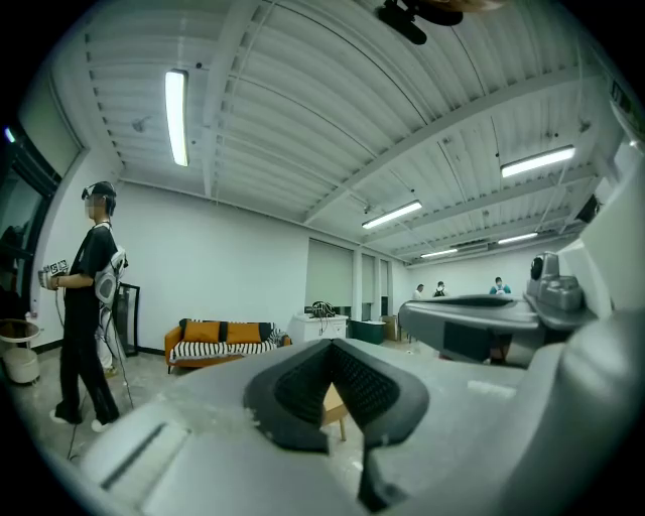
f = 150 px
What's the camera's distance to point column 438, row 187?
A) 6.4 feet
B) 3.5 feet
A
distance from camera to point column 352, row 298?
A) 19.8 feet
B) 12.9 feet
B
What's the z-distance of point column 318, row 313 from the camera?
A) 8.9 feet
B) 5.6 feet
A
